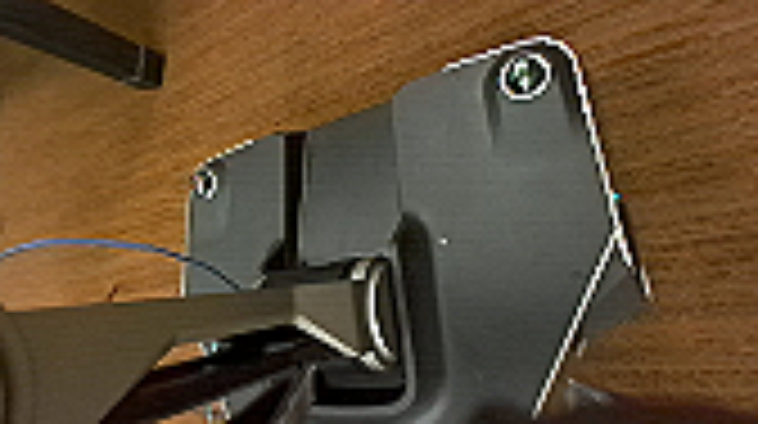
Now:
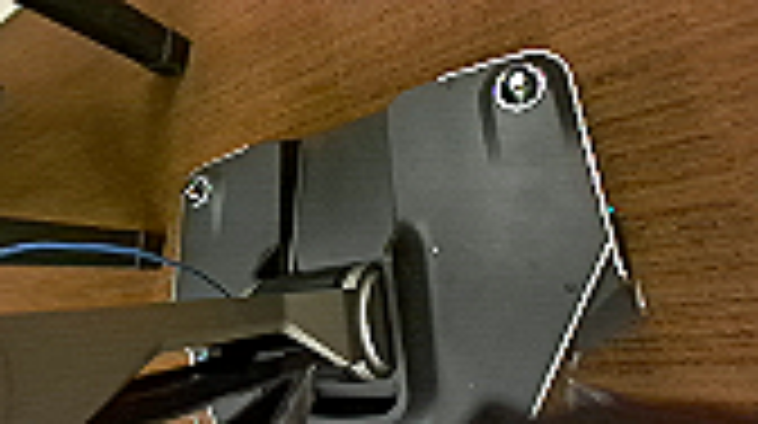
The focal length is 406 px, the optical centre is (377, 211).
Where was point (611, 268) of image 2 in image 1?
[617, 253]
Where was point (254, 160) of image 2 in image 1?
[259, 153]
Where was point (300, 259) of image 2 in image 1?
[308, 249]
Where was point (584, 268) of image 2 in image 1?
[591, 255]
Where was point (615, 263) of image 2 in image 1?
[620, 249]
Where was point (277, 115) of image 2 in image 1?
[281, 107]
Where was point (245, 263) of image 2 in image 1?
[254, 255]
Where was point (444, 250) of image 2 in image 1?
[450, 240]
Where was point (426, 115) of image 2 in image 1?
[430, 105]
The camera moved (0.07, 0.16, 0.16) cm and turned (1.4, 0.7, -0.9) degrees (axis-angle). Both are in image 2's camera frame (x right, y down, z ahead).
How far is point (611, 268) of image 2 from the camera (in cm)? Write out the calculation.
In image 1: (617, 253)
Lens distortion: small
Without the rotation = (617, 253) rotated by (-1.4, -0.7, 0.9) degrees = (610, 266)
Parallax in y = 266 - 268 = -2 px, too small to triangulate
Depth ≈ 39.5 cm
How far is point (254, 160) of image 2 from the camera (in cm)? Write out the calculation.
In image 1: (259, 153)
Lens distortion: small
Without the rotation = (259, 153) rotated by (-1.4, -0.7, 0.9) degrees = (255, 161)
Parallax in x = 255 - 254 = 1 px, too small to triangulate
Depth ≈ 66.1 cm
